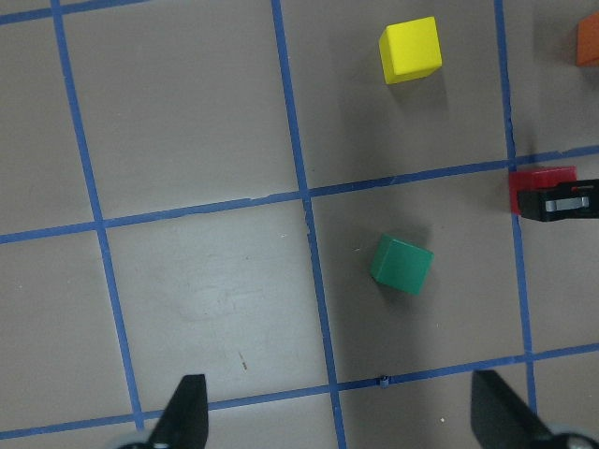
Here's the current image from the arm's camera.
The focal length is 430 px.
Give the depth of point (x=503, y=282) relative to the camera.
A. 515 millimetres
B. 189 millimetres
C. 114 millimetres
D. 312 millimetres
A. 515 millimetres
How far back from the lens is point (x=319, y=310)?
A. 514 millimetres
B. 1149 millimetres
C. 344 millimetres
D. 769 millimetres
A. 514 millimetres
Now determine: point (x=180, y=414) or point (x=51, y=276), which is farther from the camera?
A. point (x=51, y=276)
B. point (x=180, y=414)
A. point (x=51, y=276)
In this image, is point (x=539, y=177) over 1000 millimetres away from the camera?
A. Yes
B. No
B. No
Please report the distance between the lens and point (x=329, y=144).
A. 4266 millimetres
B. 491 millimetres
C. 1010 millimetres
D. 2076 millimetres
B. 491 millimetres
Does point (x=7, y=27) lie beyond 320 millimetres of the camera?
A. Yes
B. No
A. Yes
